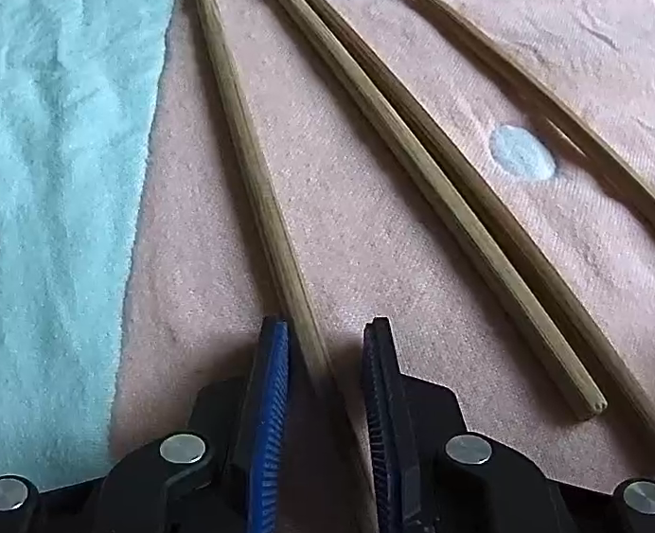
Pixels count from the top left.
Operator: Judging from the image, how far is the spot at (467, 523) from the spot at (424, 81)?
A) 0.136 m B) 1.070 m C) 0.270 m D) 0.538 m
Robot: A
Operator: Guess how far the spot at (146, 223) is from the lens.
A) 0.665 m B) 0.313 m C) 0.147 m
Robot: C
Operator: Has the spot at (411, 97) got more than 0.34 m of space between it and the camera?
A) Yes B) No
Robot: B
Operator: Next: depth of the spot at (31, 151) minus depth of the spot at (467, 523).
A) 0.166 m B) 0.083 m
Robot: B
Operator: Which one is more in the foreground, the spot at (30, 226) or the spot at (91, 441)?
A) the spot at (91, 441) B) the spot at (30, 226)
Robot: A
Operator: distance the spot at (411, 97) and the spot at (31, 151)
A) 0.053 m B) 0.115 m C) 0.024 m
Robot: B
